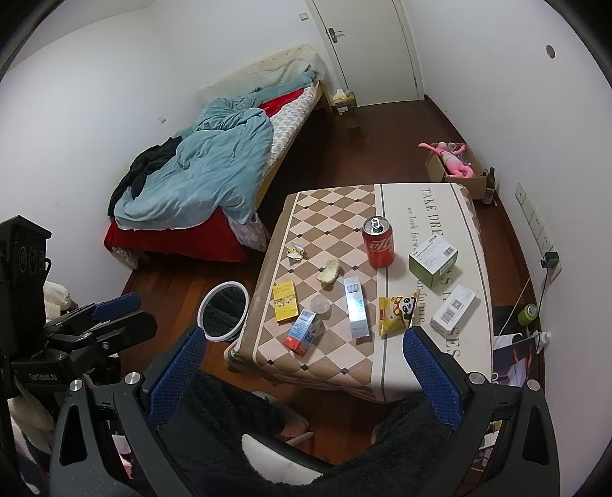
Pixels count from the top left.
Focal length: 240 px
The camera sees the can @ (377,232) at a depth of 45 cm.
The real-world width of the can @ (377,232) is close to 6 cm.
The white box @ (445,320) lies at roughly 37 cm from the camera.
